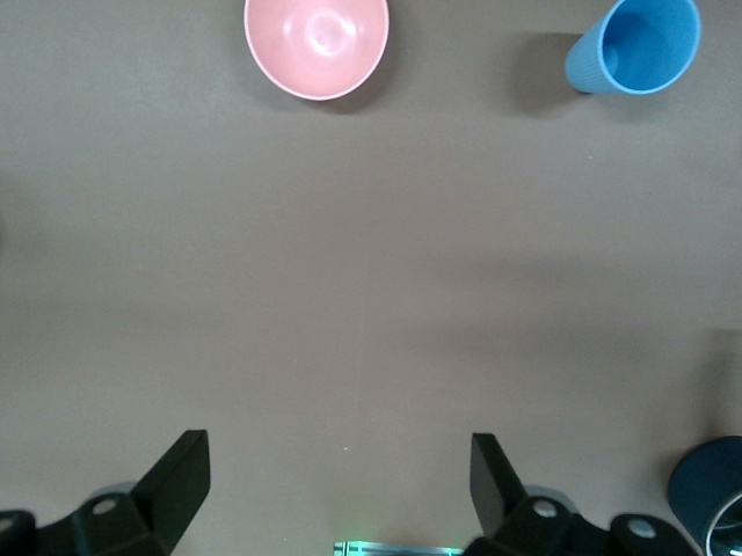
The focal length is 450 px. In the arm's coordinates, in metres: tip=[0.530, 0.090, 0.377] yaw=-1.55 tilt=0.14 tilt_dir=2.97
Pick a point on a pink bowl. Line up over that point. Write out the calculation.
Pink bowl: pixel (318, 49)
Where the gripper would land: (369, 250)
Error right in the image ≈ -0.050 m
Error up in the image ≈ 0.215 m
Image right, in the arm's axes = (cos(yaw), sin(yaw)) = (cos(-1.55), sin(-1.55)) = (0.021, -1.000)
Image up, in the arm's axes = (-sin(yaw), cos(yaw)) = (1.000, 0.021)
Move = error right · image right + error up · image up = -0.050 · (0.021, -1.000) + 0.215 · (1.000, 0.021) = (0.214, 0.055) m
New position = tip + move = (0.530, 0.090) + (0.214, 0.055) = (0.744, 0.145) m
Distance to move = √(0.214² + 0.055²) = 0.221 m
Lined up already (within 0.02 m)? 0.221 ≥ 0.02, so no
